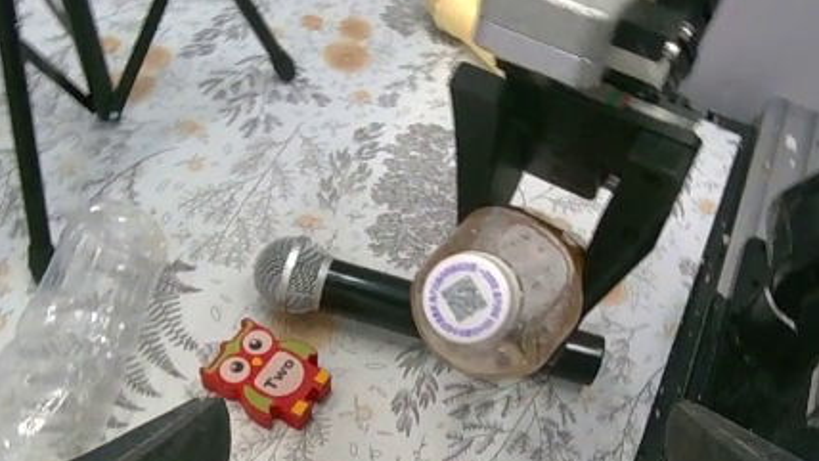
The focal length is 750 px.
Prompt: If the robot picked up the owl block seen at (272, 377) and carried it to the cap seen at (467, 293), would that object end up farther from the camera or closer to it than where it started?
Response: closer

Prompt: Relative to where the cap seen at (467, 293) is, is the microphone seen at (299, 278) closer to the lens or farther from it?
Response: farther

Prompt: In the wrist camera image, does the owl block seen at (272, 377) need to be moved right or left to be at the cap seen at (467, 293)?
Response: right

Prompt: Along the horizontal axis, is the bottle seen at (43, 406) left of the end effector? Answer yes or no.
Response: Yes

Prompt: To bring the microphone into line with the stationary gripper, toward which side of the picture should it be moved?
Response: right

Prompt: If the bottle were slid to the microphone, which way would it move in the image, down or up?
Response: up

